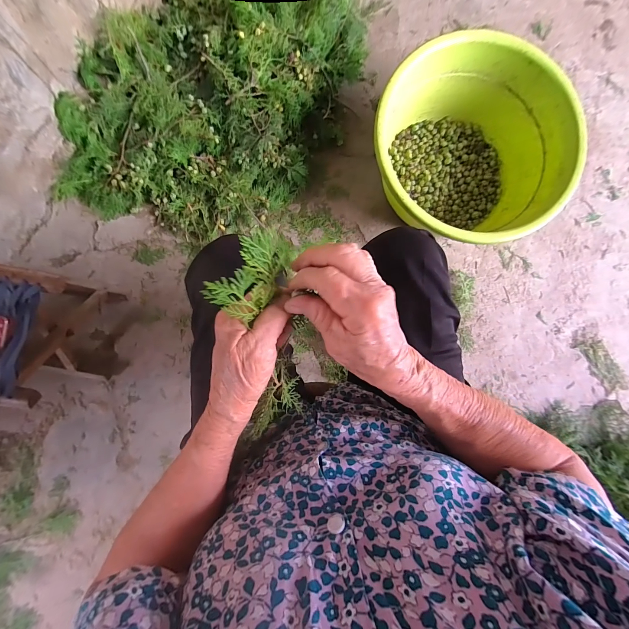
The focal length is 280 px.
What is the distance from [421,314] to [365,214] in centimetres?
50.9

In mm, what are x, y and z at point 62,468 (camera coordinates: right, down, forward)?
(-616, 377, 683)

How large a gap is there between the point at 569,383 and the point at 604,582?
0.825 m

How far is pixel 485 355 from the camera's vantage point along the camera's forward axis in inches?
30.38

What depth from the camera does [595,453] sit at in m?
0.744

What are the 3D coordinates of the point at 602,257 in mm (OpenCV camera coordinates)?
(810, -160, 787)

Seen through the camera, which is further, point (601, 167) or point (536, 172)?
point (601, 167)

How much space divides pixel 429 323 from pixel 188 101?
0.768m

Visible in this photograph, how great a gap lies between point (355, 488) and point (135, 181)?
2.700 feet

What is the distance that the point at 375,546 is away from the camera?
0.195m

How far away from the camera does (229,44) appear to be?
646 mm

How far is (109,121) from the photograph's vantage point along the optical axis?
0.693 meters

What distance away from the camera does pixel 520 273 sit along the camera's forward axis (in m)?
0.781

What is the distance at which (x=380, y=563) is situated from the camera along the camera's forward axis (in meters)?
0.187

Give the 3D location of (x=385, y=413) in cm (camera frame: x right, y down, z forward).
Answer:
(8.1, 11.4, 32.2)

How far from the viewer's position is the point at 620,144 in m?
0.794

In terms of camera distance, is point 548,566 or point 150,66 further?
point 150,66

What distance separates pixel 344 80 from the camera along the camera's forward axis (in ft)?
2.412

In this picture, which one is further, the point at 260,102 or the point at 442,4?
the point at 442,4

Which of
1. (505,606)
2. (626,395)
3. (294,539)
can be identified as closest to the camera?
(505,606)

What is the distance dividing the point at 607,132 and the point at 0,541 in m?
1.897

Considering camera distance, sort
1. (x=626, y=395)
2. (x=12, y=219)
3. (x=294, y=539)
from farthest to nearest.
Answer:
(x=626, y=395) > (x=12, y=219) > (x=294, y=539)

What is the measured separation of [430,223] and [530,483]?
1.599 ft
